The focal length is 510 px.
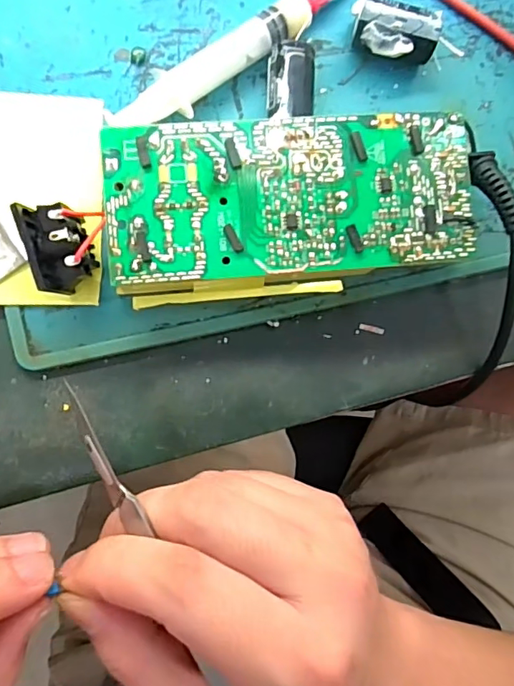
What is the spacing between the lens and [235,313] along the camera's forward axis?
0.670 ft

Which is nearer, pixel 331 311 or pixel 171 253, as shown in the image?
pixel 171 253

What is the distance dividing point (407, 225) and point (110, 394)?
0.130m

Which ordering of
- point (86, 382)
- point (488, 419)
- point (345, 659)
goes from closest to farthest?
point (345, 659) < point (86, 382) < point (488, 419)

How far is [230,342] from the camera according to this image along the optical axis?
0.206 meters

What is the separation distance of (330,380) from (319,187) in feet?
0.247

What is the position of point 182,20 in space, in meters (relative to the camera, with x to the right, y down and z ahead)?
(-0.030, -0.130, 0.207)

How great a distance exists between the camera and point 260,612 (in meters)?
0.139

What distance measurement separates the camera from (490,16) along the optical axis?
0.218 meters

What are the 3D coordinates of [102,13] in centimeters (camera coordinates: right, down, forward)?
(-6.1, -13.1, 20.4)

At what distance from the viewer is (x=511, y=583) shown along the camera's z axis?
1.450 ft

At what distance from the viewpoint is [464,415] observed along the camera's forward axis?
520mm

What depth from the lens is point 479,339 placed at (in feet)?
0.704

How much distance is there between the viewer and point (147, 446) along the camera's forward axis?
20.1 centimetres

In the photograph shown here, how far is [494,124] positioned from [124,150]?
0.153 metres

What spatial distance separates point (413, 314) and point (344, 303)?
3.0 centimetres

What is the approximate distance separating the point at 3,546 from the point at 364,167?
17.5 centimetres

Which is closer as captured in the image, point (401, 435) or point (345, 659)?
point (345, 659)

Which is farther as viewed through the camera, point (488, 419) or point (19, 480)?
point (488, 419)

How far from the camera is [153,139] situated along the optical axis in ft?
0.593

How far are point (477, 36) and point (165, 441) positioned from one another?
213 millimetres

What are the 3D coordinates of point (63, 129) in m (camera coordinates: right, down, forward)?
(-0.075, -0.083, 0.200)

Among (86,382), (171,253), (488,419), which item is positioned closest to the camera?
(171,253)
